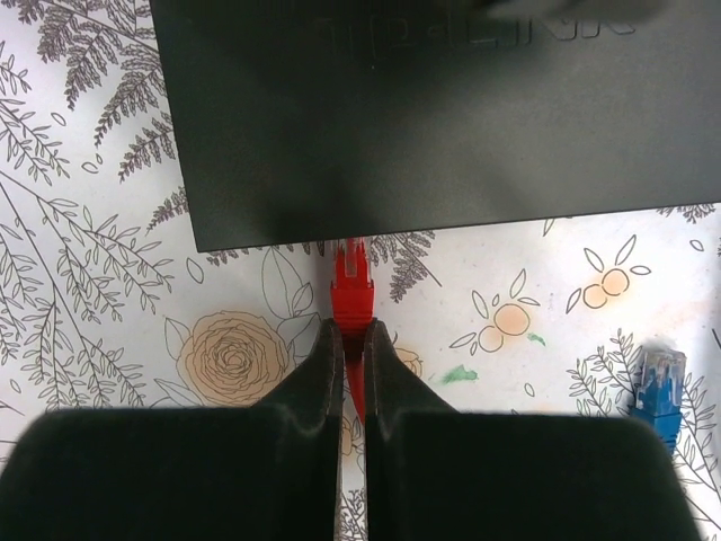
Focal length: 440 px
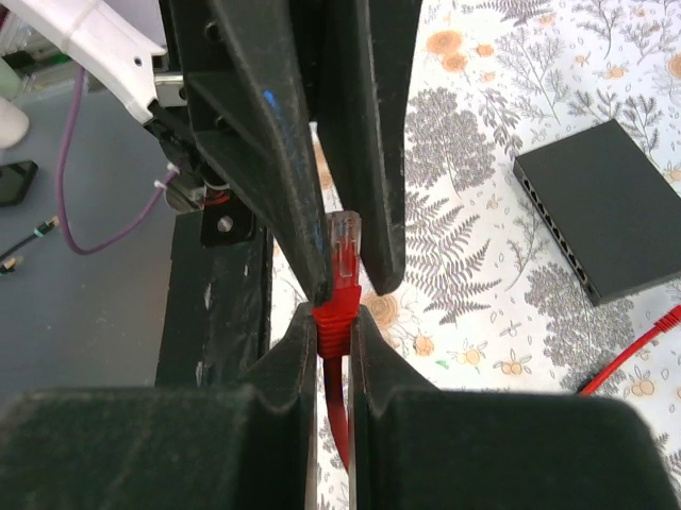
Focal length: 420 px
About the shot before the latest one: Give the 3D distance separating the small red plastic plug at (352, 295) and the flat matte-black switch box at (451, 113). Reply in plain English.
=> Somewhere around 0.058 m.
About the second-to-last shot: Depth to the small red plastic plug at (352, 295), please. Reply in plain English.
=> Its depth is about 0.134 m.
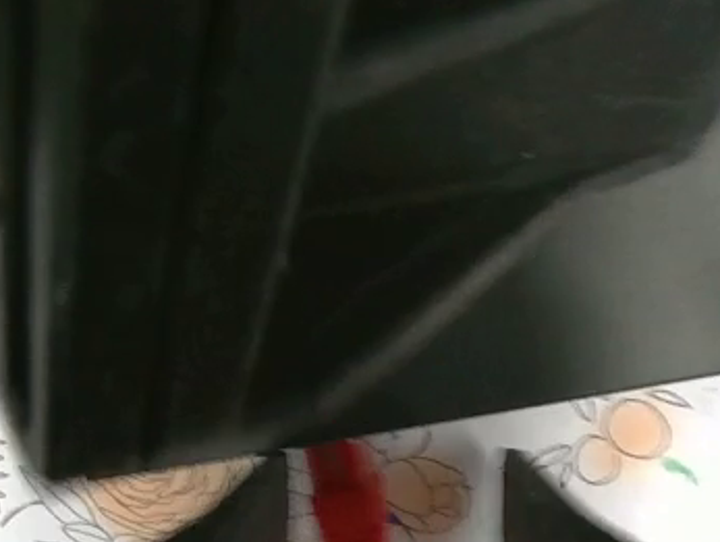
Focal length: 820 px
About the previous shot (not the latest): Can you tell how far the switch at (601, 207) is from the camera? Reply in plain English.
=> That's 0.366 m.
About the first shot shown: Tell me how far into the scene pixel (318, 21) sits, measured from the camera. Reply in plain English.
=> Its depth is about 0.105 m.
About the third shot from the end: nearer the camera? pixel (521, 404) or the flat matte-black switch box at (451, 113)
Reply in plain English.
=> Closer: the flat matte-black switch box at (451, 113)
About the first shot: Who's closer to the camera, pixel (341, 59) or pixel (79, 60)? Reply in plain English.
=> I'd say pixel (341, 59).
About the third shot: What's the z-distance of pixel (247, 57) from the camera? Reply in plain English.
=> Its depth is about 0.037 m.
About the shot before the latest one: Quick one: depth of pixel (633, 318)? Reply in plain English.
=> It's 0.347 m away.
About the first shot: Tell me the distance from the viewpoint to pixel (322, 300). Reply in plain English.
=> 0.152 m from the camera.
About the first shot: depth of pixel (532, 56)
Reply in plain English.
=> I'd estimate 0.108 m.
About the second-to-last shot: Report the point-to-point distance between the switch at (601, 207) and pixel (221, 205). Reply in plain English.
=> Roughly 0.407 m in a straight line.
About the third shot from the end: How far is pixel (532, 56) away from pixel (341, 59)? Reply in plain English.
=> Best guess: 0.047 m.
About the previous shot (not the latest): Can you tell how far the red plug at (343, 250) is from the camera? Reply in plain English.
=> 0.116 m or so.
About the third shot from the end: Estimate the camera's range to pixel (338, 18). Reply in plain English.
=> Estimated at 0.105 m.
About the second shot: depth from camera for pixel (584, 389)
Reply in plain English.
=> Its depth is about 0.334 m.
